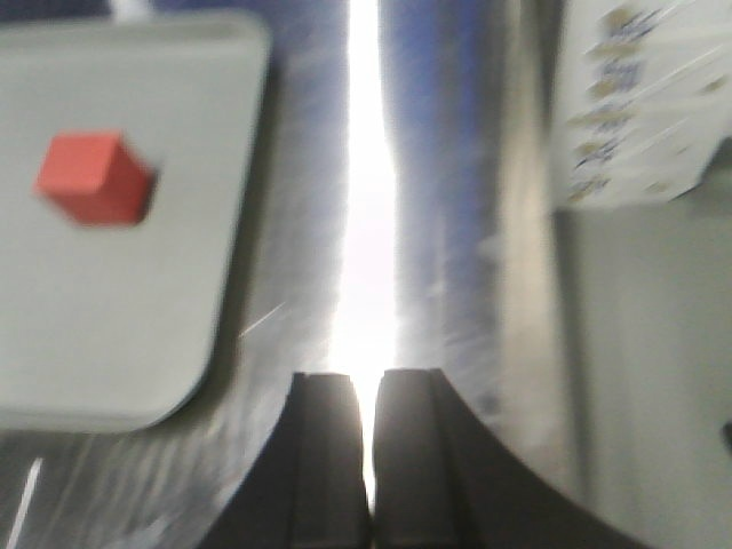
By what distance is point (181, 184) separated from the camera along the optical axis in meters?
0.31

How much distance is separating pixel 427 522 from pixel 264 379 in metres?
0.20

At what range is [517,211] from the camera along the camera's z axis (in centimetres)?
28.1

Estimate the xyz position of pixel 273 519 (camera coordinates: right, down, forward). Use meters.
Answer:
(-0.012, 0.035, 0.075)

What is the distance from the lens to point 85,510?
252mm

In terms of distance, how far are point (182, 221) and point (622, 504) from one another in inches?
34.53

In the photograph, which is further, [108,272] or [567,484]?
[108,272]

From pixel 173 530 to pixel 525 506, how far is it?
0.704ft

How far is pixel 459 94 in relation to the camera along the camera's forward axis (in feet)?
1.05

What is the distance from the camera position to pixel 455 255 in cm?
27.6

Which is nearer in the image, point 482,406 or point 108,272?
point 482,406

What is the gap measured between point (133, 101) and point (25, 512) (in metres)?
0.23

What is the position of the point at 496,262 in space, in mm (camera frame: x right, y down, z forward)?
(63, 3, 271)

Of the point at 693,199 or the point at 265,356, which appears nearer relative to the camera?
the point at 265,356

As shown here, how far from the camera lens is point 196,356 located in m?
0.27

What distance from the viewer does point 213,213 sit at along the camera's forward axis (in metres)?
0.30

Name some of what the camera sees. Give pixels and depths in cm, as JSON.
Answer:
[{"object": "red block", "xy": [94, 178], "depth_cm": 27.8}, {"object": "white labelled box", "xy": [642, 103], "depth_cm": 87.7}]

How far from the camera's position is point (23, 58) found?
1.236ft
